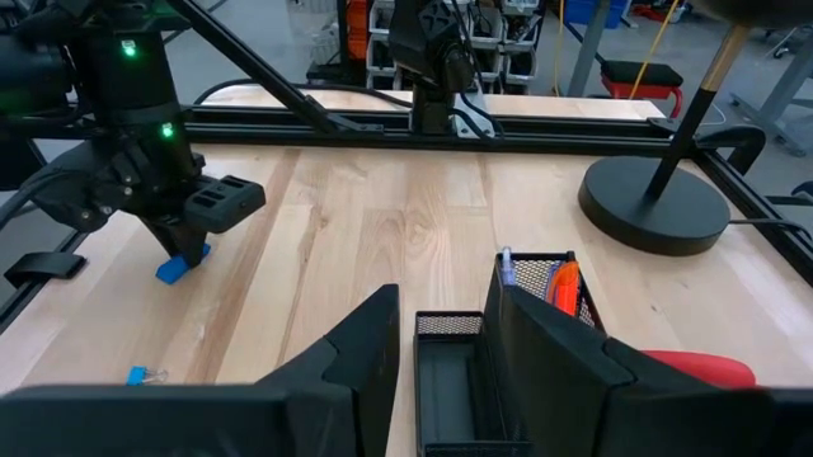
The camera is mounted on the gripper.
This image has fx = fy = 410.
Seen from the camera, in which direction would pushing the small blue block at (173,268) sideways never bring it nearer to the orange pen at (563,291): right or left?
Left

In an unaltered print of this photo, which half, left or right, should you tell a friend to check for the orange pen at (563,291)?
Right

